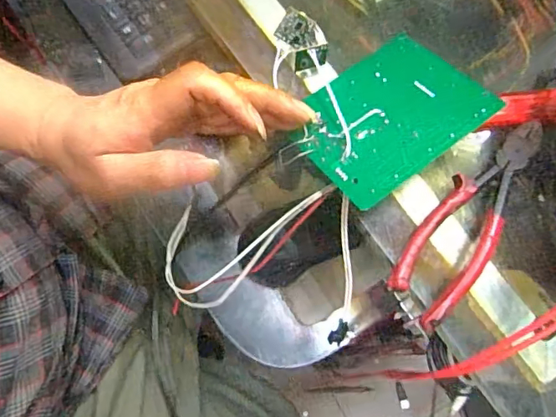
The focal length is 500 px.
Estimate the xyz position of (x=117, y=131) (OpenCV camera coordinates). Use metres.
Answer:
(-0.094, -0.045, 0.292)

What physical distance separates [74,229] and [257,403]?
293 mm

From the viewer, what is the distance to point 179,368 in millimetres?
523

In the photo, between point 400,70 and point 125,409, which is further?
point 125,409

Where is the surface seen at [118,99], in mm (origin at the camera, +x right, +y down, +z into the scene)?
(-97, -66, 303)

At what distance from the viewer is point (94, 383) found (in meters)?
0.457

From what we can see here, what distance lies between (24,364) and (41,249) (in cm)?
9.4

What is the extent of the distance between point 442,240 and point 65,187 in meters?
0.367

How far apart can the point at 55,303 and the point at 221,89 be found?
229 millimetres

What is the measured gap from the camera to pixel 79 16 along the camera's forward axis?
0.505 metres

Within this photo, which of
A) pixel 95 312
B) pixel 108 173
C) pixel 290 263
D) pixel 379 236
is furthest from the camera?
pixel 95 312

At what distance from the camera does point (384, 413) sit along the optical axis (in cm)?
112.4

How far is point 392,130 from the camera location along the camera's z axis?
0.320m

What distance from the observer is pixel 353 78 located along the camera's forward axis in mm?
347

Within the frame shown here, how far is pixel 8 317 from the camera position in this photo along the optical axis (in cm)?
33.4

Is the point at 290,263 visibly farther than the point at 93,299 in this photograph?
No

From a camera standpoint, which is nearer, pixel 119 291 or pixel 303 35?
pixel 303 35

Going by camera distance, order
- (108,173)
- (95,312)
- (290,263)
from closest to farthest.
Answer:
1. (108,173)
2. (290,263)
3. (95,312)

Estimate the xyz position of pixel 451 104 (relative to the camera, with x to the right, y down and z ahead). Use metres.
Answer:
(0.108, -0.065, 0.322)

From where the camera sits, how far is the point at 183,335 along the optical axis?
1.788ft

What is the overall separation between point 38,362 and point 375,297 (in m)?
0.276

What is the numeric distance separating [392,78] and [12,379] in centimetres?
32.8

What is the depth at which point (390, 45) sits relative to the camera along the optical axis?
1.157ft
